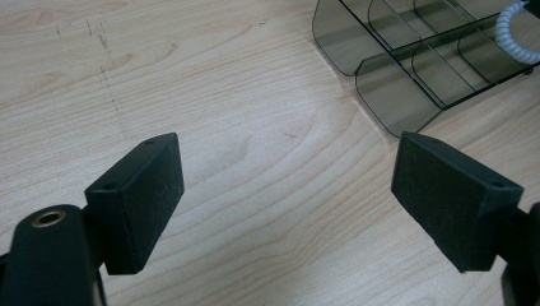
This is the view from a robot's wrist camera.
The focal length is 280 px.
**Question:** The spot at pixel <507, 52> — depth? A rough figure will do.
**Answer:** about 22 cm

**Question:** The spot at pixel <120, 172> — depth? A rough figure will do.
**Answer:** about 8 cm

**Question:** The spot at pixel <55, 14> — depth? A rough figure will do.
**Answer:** about 20 cm

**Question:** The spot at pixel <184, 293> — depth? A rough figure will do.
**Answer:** about 13 cm

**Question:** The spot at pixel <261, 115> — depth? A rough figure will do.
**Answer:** about 19 cm

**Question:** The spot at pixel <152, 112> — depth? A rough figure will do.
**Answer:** about 18 cm

